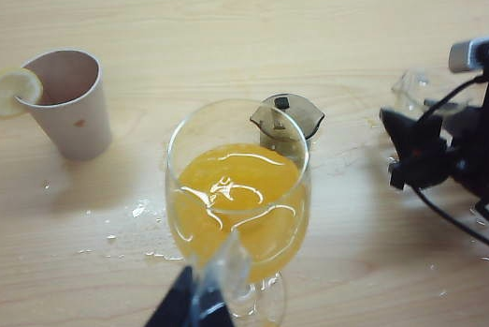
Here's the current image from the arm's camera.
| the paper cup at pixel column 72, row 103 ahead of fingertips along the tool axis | 25.3 centimeters |
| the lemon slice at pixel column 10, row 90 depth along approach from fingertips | 25.7 centimeters |
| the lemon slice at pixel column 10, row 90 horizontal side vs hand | left |
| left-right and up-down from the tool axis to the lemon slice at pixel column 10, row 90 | 18.4 centimeters left, then 7.7 centimeters down |
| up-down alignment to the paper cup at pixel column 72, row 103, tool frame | 8.8 centimeters down |
